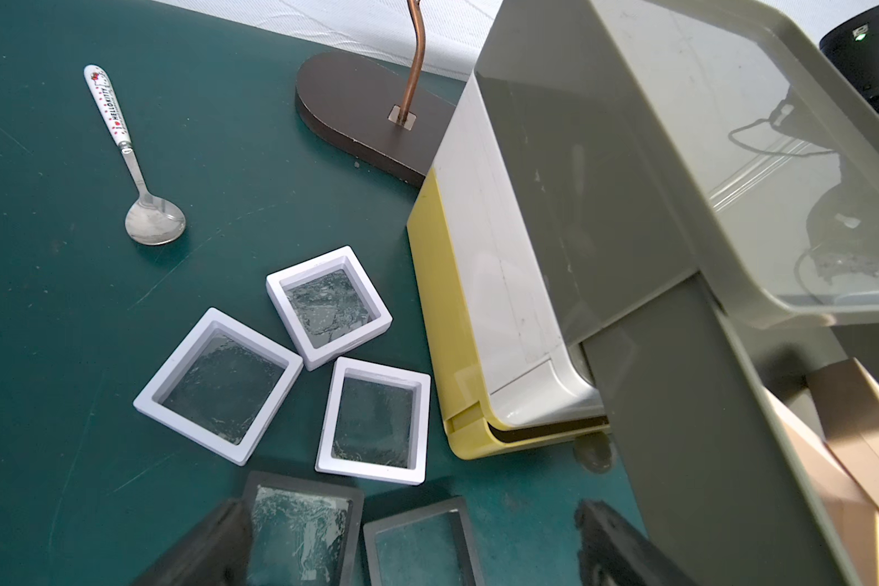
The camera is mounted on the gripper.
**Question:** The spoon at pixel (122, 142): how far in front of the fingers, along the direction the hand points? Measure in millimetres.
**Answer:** 243

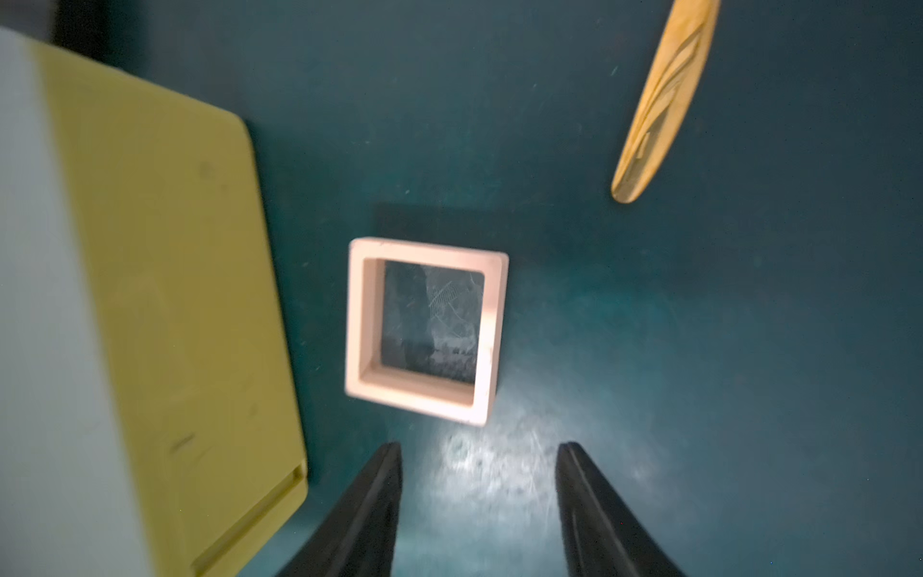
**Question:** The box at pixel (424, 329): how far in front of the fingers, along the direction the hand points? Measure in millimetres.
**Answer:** 75

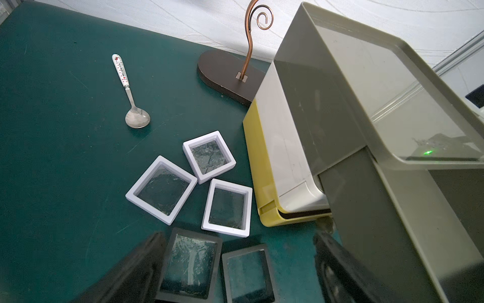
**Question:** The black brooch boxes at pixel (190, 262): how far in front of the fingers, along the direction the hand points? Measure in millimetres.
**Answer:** 70

